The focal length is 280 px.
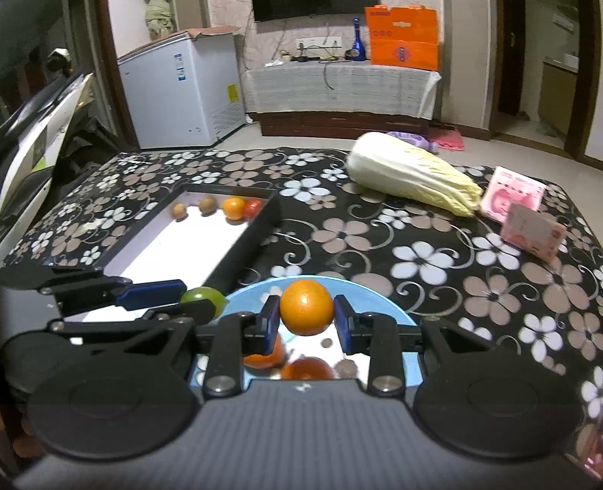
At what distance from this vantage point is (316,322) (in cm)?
13.1

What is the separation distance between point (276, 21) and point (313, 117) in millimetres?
897

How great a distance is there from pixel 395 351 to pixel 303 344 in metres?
0.179

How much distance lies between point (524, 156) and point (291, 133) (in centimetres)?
173.6

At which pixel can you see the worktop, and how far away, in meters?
[415, 242], 0.330 meters

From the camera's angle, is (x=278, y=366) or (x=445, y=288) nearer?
(x=278, y=366)

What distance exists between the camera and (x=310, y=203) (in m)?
0.414

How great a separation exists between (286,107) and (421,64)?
920 mm

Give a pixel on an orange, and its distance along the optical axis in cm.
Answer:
(306, 306), 13.2 cm

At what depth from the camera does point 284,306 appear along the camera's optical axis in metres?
0.136

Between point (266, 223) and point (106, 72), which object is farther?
point (106, 72)

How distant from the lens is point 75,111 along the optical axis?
0.884 m

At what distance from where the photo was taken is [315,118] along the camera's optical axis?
173.1cm

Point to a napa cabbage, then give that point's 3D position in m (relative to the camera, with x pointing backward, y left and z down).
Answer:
[411, 174], at (-0.357, -0.150, -0.095)

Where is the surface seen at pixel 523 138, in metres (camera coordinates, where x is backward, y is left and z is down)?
(-1.778, -1.945, -0.908)

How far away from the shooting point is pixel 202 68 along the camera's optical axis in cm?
155.2

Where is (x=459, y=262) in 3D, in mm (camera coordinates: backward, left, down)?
(-296, -185, 22)

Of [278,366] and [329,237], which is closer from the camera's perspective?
[278,366]

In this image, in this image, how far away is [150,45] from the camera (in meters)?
1.408

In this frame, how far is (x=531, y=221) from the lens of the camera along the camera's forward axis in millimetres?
261
